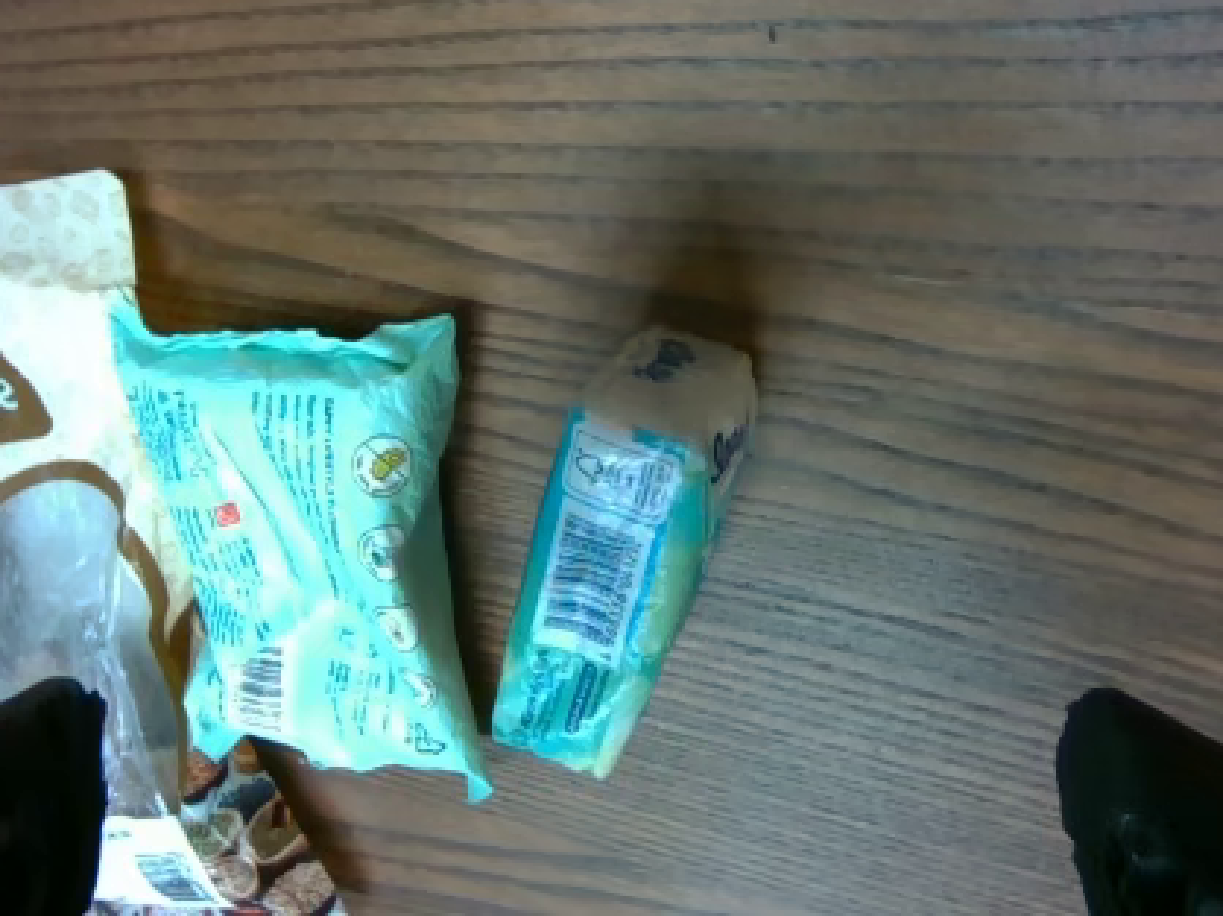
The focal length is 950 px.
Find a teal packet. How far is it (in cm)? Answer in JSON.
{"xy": [656, 437], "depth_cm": 14.9}
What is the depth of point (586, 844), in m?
0.25
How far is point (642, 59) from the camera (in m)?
0.18
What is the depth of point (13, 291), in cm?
22.4
